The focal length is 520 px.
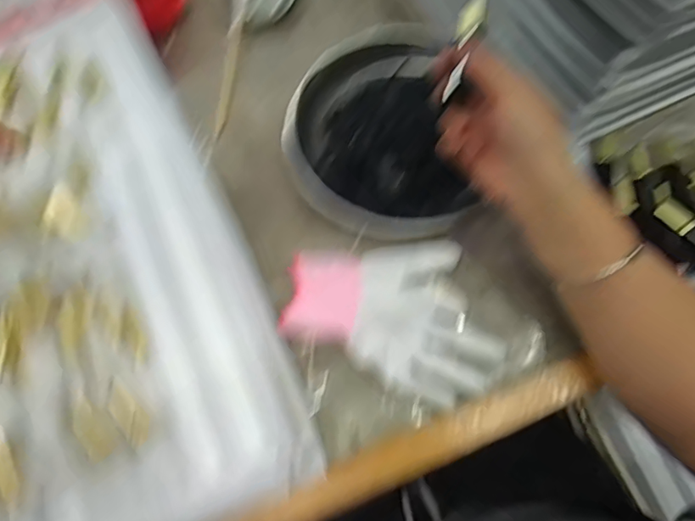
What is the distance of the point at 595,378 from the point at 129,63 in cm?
44.5

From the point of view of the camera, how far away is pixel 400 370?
1.340 feet

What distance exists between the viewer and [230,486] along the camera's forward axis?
0.323 meters

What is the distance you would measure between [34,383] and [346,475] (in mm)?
220

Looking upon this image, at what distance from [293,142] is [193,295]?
0.576 feet

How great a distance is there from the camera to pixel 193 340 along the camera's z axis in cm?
34.3

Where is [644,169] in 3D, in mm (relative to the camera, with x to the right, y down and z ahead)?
(262, -80, 460)

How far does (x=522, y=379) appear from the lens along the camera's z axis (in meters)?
0.401

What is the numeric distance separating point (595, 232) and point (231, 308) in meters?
0.255

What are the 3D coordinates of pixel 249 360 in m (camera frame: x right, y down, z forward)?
(-0.066, 0.067, 0.345)

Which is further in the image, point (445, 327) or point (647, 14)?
point (445, 327)

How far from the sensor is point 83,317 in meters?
0.342

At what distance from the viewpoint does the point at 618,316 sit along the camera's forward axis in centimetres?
37.0

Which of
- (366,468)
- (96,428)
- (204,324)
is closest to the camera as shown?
(96,428)

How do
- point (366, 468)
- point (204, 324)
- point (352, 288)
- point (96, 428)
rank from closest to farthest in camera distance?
point (96, 428) < point (204, 324) < point (366, 468) < point (352, 288)

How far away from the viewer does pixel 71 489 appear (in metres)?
0.310

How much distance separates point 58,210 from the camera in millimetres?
372

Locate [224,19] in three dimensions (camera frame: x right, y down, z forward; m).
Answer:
(-0.131, -0.255, 0.549)

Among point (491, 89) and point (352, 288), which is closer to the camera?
point (491, 89)

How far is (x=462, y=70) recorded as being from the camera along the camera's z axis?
1.199ft

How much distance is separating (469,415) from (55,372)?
287mm

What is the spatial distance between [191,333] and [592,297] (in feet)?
0.929

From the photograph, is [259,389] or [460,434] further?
[460,434]
